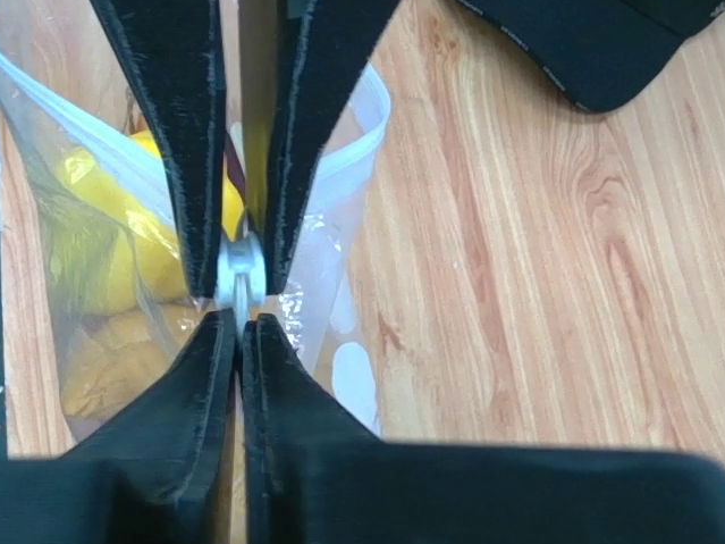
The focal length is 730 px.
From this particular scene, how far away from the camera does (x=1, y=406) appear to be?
338 mm

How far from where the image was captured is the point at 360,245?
0.422m

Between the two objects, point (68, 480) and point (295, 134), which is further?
point (295, 134)

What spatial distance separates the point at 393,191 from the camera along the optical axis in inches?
17.23

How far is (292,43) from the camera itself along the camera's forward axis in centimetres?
10.9

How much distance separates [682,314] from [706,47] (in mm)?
200

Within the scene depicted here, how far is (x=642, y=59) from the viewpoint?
508 millimetres

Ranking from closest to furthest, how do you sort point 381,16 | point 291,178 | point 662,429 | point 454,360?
point 381,16, point 291,178, point 454,360, point 662,429

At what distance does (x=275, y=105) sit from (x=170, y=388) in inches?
1.93

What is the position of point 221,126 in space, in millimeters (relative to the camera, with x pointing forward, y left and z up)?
(119, 24, 24)

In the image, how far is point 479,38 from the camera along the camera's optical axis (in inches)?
19.24

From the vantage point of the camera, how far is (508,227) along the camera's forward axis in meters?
0.458

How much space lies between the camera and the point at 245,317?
14.4 cm

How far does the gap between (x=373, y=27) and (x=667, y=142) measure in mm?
454

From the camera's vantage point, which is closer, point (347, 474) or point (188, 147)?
point (347, 474)

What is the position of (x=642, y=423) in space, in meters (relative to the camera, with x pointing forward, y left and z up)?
(0.455, -0.157, -0.086)

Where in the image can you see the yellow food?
(112, 251)

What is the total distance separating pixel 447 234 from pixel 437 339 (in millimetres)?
63
